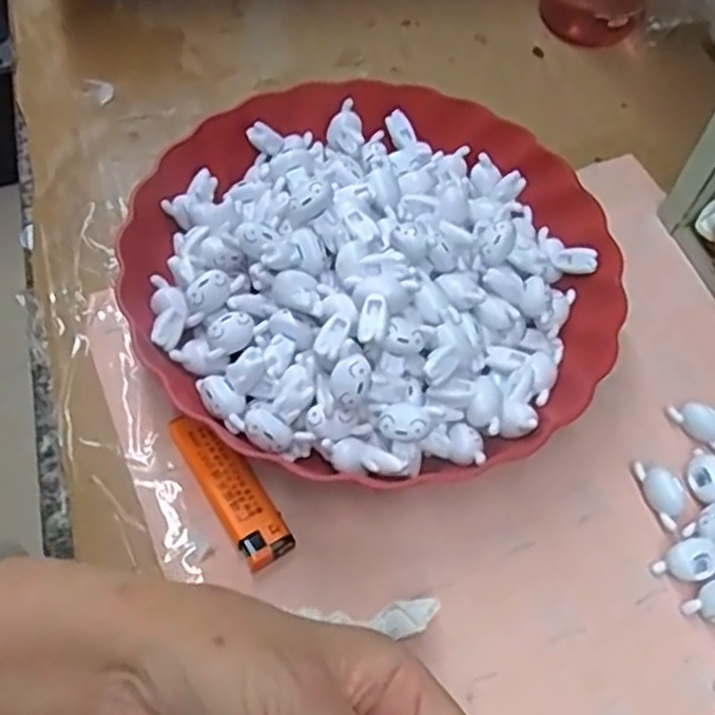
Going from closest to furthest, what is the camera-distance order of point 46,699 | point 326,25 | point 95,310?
point 46,699
point 95,310
point 326,25

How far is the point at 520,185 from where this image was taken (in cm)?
42.7

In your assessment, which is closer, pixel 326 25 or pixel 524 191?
pixel 524 191

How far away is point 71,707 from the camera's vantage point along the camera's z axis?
0.758 ft

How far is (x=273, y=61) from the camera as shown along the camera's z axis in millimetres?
513

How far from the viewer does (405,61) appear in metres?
0.55

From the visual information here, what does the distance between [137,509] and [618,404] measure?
0.24 m

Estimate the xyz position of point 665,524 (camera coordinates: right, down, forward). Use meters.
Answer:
(0.146, 0.079, 0.361)

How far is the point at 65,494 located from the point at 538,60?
1.423 ft

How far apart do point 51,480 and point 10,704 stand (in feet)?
0.47

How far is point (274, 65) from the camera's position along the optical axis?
51.1 cm

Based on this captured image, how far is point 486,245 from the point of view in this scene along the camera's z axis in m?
0.40

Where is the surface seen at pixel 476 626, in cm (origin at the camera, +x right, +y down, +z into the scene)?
(5.2, 11.8, 33.3)

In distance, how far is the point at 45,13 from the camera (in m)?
0.54

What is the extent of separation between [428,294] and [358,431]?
7.5 centimetres

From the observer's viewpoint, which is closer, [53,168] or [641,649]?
[641,649]

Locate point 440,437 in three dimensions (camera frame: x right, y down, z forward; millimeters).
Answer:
(39, 37, 355)

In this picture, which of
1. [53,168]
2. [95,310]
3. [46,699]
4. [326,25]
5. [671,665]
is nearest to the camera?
[46,699]

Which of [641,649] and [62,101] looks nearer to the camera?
[641,649]

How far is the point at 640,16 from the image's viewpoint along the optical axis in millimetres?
568

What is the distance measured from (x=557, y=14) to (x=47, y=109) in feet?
1.24

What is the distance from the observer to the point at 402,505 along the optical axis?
36.0 cm

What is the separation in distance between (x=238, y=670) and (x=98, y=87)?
41.1cm
